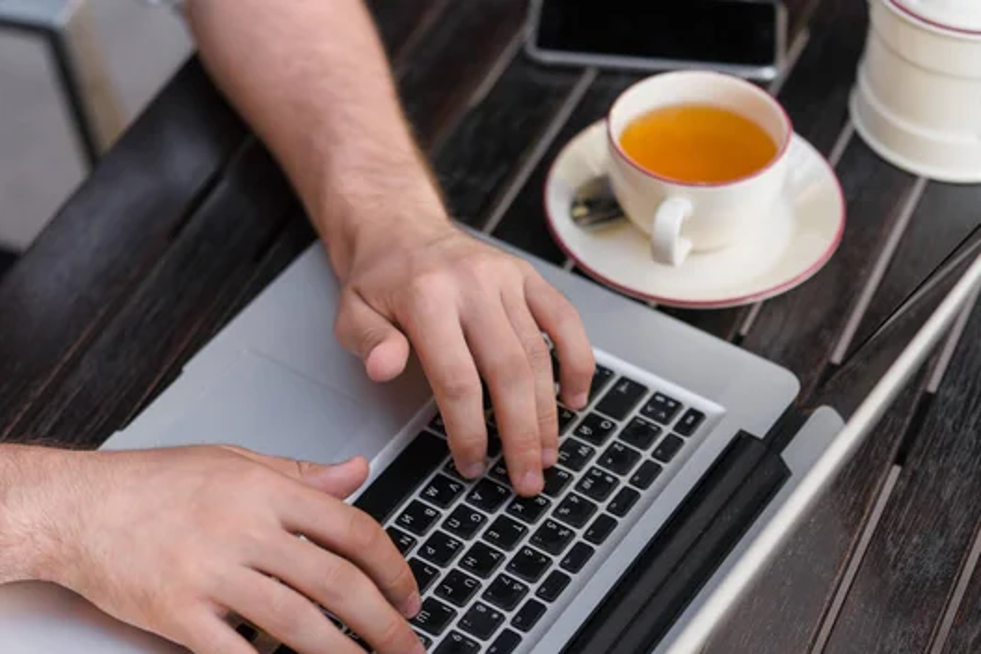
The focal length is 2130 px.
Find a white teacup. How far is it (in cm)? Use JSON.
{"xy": [685, 200], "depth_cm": 101.9}
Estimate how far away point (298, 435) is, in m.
1.013
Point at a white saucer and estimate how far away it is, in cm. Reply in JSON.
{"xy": [712, 271], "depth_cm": 105.3}
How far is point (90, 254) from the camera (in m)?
1.103
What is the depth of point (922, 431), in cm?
100.6
